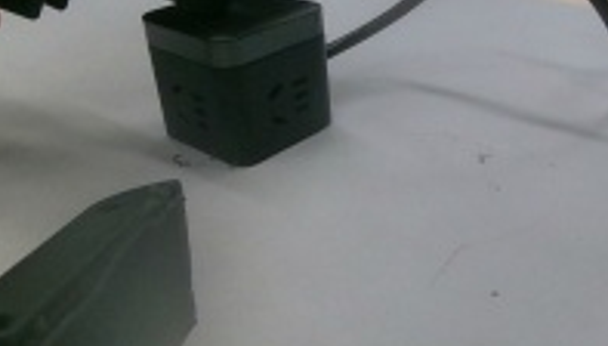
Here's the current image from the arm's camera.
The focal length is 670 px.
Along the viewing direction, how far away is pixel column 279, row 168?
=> Roughly 0.287 metres.
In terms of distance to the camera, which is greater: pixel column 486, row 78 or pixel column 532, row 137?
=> Pixel column 486, row 78.
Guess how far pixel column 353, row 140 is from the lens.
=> Roughly 0.301 metres.
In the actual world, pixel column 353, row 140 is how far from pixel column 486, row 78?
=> Roughly 0.095 metres.
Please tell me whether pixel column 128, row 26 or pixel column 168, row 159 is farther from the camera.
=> Pixel column 128, row 26.
